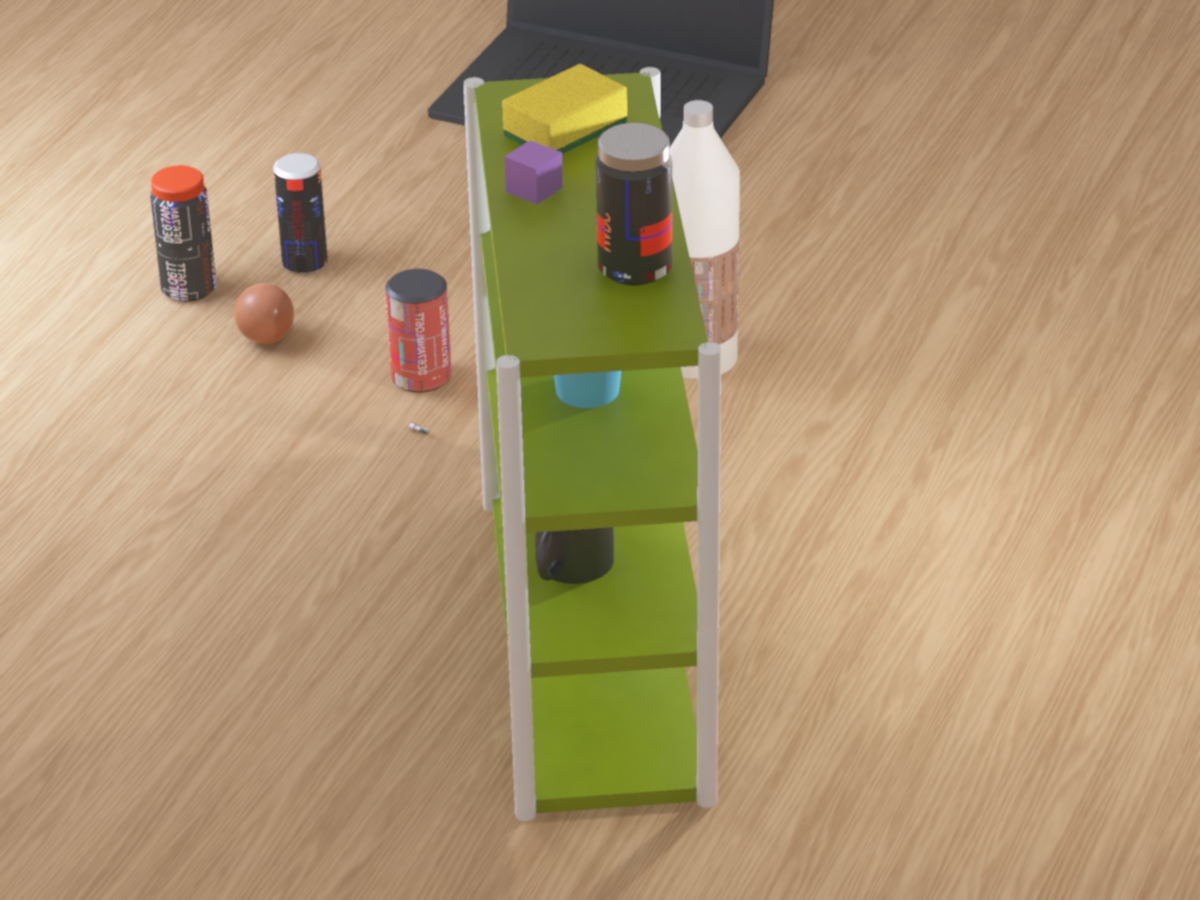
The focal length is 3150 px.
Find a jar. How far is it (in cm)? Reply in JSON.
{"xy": [182, 233], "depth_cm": 349.1}
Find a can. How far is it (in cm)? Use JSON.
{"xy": [300, 213], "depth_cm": 354.1}
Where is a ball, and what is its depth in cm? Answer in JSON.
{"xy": [264, 313], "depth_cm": 343.4}
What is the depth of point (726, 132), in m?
3.841
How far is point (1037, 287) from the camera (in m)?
3.548
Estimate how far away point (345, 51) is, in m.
4.023
